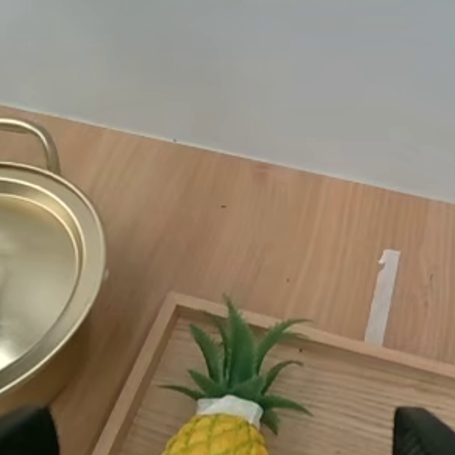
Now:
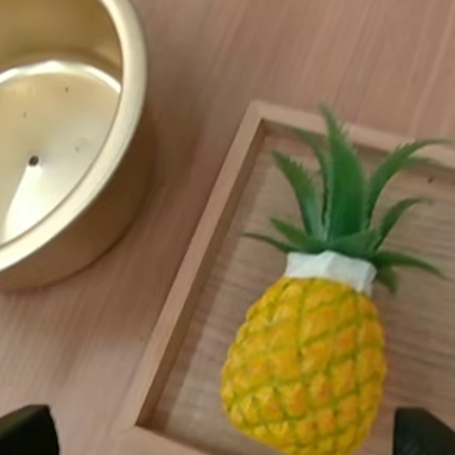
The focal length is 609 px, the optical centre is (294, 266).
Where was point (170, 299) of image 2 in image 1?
[101, 440]
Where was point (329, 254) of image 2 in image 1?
[229, 397]
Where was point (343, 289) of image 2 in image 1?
[240, 421]
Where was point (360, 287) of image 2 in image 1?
[251, 421]
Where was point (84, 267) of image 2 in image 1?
hidden
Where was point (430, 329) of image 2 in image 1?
out of view
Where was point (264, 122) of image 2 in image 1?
[178, 307]
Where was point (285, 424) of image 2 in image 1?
out of view
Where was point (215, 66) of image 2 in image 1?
[140, 266]
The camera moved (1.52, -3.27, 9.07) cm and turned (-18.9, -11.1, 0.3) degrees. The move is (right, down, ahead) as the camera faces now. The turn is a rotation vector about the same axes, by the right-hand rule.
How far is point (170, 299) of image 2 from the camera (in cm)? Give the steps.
Same point in image 1: (101, 440)
Lens distortion: small
With the camera's turn undone = (101, 440) rotated by (18.9, 11.1, -0.3) degrees = (231, 232)
Shift in y = 232 - 299 = -67 px
Pixels from centre = 232 - 266 = -34 px
Depth = (focal length * move down - pixels from centre * move ahead) / shift = (609 * (-3.27) - (-34) * 9.07) / (-67) = (-1991.43 - (-308.38)) / (-67) = -1683.05 / (-67) = 25.1 cm
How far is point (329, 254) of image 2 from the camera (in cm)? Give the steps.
Same point in image 1: (229, 397)
Lens distortion: small
With the camera's turn undone = (229, 397) rotated by (18.9, 11.1, -0.3) degrees = (349, 193)
Shift in y = 193 - 254 = -61 px
Pixels from centre = 193 - 266 = -73 px
Depth = (focal length * move down - pixels from centre * move ahead) / shift = (609 * (-3.27) - (-73) * 9.07) / (-61) = (-1991.43 - (-662.11)) / (-61) = -1329.32 / (-61) = 21.8 cm
